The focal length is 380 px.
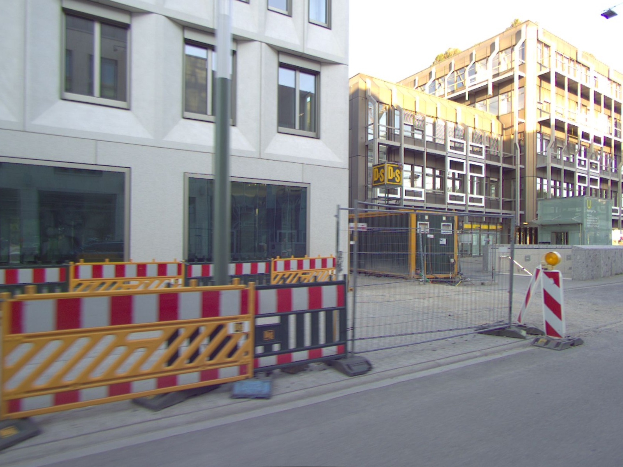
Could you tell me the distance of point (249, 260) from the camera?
9130 millimetres

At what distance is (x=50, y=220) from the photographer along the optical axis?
7.84m

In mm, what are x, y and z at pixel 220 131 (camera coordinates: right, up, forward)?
(-990, 1071, 4178)

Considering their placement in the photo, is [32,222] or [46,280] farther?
[32,222]

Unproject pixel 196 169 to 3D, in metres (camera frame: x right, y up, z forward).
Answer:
(-2.80, 1.49, 9.32)

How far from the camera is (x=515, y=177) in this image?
1364 inches

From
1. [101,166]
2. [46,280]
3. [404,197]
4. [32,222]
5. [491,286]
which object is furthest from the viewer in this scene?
[404,197]

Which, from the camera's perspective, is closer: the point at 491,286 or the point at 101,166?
the point at 101,166

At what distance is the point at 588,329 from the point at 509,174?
1290 inches

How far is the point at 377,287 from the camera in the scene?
12.3 m

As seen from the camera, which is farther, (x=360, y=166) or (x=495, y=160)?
(x=495, y=160)

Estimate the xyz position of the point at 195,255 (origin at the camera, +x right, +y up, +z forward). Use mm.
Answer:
(-2553, -461, 8391)

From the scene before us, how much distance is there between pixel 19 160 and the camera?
7621 millimetres

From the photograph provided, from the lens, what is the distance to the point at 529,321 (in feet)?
24.0

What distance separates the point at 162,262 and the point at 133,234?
1194 millimetres

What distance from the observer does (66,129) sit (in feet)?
26.3

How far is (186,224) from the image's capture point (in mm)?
8773

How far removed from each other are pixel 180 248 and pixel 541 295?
7.46 m

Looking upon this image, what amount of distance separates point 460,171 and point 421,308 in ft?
90.9

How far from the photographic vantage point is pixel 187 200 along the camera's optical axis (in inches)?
358

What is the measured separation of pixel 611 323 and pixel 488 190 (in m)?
33.0

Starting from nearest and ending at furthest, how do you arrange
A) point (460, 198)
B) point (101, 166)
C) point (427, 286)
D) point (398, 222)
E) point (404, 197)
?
1. point (101, 166)
2. point (427, 286)
3. point (398, 222)
4. point (404, 197)
5. point (460, 198)

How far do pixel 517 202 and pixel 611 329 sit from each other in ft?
104
